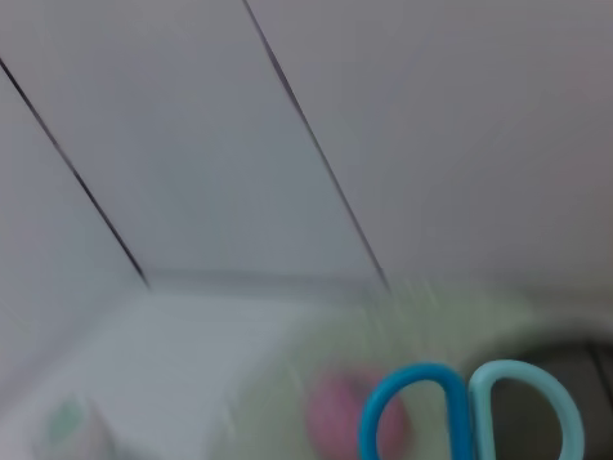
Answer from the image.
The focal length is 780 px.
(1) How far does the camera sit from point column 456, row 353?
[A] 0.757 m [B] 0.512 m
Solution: B
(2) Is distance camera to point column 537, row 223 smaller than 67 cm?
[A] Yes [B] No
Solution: A
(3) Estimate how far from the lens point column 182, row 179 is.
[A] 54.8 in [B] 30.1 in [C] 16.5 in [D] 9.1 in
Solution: B
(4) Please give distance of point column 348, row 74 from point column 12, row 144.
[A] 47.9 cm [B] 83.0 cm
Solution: A
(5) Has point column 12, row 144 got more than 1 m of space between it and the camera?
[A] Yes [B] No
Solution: B
